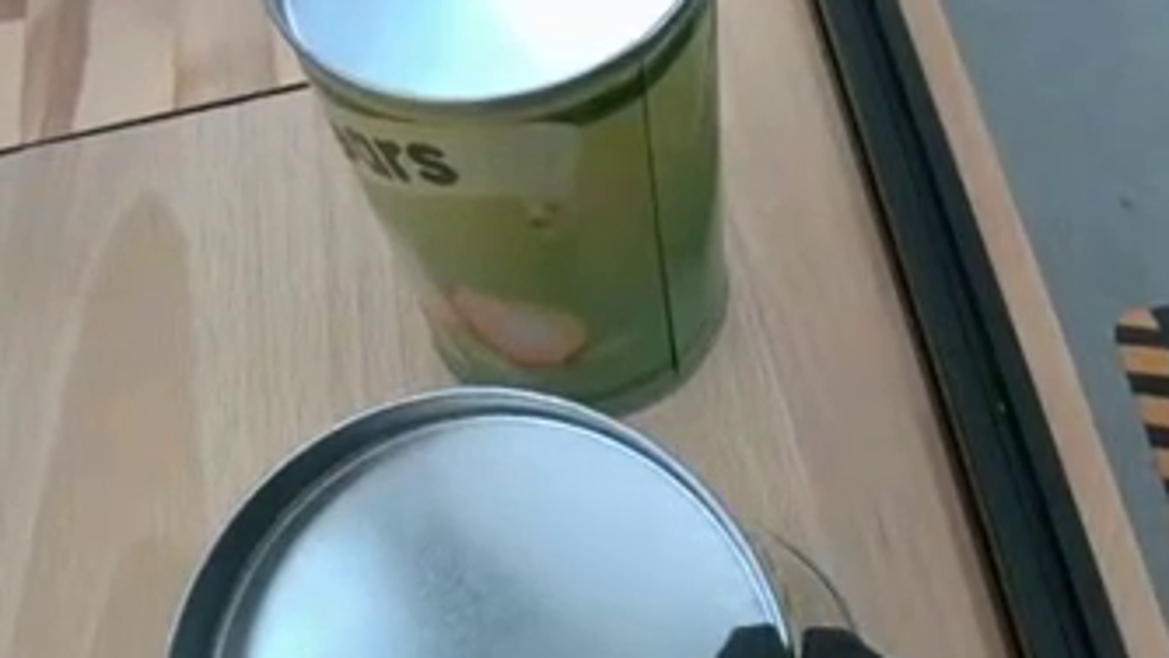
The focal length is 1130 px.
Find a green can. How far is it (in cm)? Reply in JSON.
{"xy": [523, 82], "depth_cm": 15.7}
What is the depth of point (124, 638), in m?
0.227
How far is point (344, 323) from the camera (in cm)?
25.3
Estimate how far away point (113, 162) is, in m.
0.274
